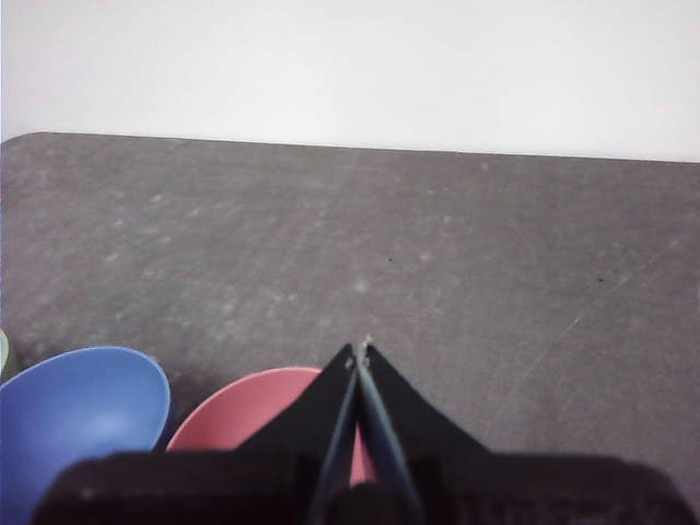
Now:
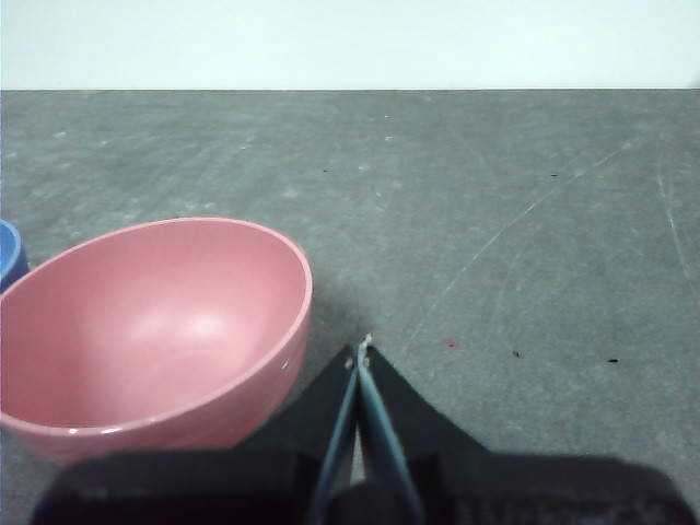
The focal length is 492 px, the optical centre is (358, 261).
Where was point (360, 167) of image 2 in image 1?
[422, 257]
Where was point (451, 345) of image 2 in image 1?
hidden
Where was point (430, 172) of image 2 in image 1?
[485, 267]
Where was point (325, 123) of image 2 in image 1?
[389, 195]
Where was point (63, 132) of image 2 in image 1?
[159, 196]
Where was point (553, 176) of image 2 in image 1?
[600, 281]
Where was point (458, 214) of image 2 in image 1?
[510, 324]
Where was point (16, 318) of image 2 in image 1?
hidden
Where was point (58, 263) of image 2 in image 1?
[201, 409]
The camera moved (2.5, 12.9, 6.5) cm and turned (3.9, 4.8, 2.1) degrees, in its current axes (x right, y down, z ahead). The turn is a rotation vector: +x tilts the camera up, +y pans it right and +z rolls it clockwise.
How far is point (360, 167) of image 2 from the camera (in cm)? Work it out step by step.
Match in image 1: (422, 257)
Lens distortion: small
Without the rotation = (422, 257) rotated by (-3.9, -4.8, -2.1) degrees = (381, 289)
Shift in y = 289 - 167 = 122 px
Pixels from centre = 289 - 261 = 28 px
Depth = (focal length * move down - pixels from centre * move ahead) / shift = (492 * 12.9 - 28 * 6.5) / 122 = (6346.8 - 182) / 122 = 6164.8 / 122 = 50.5 cm
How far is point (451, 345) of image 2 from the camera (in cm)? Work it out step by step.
Match in image 1: hidden, so can't triangulate
Depth ≈ 29.4 cm
